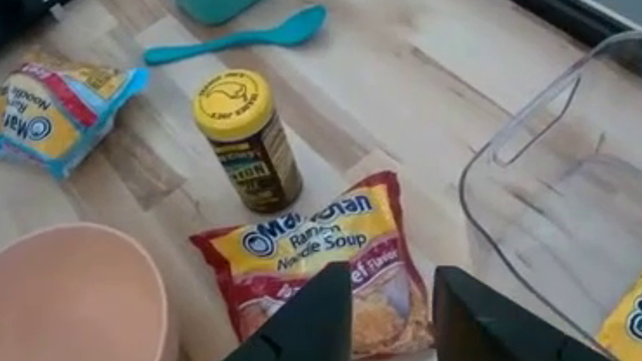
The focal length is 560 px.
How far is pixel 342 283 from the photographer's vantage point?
3.60 inches

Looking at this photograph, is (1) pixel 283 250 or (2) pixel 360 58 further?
(2) pixel 360 58

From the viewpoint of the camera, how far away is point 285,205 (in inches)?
16.57

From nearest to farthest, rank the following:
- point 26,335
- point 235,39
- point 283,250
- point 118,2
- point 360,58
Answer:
point 283,250, point 26,335, point 360,58, point 235,39, point 118,2

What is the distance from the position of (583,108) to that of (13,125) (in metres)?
0.449

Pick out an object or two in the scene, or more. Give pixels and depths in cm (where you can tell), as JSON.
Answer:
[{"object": "pink bowl", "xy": [47, 309], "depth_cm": 38.0}, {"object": "clear container", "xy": [620, 174]}, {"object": "yellow-lidded jar", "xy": [245, 137], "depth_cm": 34.8}, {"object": "red ramen packet", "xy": [314, 262]}]

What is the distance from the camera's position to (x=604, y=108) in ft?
1.389

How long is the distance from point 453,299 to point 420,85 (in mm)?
397

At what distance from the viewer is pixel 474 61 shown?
1.543ft

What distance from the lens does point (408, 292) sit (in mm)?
341

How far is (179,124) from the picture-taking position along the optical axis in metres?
0.488

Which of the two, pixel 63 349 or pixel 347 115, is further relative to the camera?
pixel 347 115

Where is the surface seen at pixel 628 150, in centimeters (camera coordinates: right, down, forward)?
(22.5, -2.2, 40.1)

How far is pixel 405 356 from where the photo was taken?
352mm

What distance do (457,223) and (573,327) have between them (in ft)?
0.332

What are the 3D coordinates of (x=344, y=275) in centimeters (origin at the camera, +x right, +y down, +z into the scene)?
(0.4, 1.6, 9.5)

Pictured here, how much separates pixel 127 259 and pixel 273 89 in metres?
0.203

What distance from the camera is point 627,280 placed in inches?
13.89
